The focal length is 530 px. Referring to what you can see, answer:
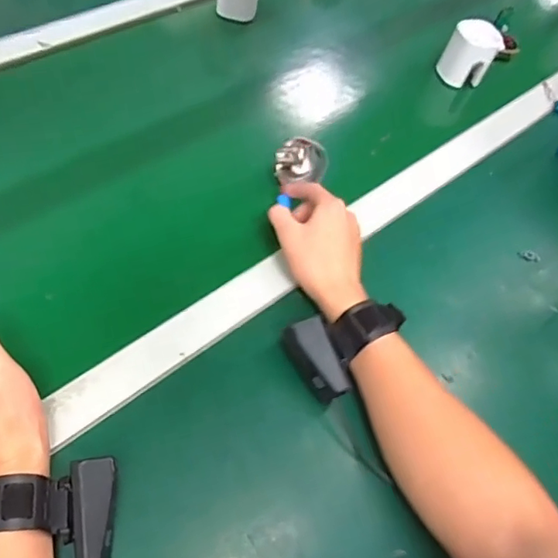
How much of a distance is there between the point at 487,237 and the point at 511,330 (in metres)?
0.123

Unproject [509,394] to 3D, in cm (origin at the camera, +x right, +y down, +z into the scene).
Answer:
(21.5, 11.1, 52.8)

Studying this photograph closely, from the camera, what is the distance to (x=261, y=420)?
0.435 meters

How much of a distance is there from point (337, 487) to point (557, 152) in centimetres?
54.9

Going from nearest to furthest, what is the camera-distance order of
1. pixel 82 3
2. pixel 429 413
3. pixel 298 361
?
1. pixel 429 413
2. pixel 298 361
3. pixel 82 3

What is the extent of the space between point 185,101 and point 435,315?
441mm

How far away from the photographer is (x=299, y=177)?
610 mm

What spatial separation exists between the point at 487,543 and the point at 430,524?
4.4 cm

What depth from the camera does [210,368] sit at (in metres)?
0.441

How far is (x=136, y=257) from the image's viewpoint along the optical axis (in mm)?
670

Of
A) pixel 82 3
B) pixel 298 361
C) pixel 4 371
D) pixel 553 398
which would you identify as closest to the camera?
pixel 4 371

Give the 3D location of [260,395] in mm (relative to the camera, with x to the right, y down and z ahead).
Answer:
(-17, 98, 444)

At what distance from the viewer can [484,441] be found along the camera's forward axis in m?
0.400

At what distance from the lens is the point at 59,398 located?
0.417 meters

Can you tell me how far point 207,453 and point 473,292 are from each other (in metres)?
0.330

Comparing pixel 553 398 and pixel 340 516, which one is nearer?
pixel 340 516

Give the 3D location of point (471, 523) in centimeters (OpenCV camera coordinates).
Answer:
(12.8, 16.5, 36.7)

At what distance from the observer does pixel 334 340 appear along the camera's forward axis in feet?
1.506

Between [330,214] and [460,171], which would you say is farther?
[460,171]

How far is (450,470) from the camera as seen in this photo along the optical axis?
0.390m

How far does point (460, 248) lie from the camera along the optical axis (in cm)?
61.6

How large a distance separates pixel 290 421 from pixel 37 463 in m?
0.200

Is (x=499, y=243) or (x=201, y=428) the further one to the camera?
(x=499, y=243)
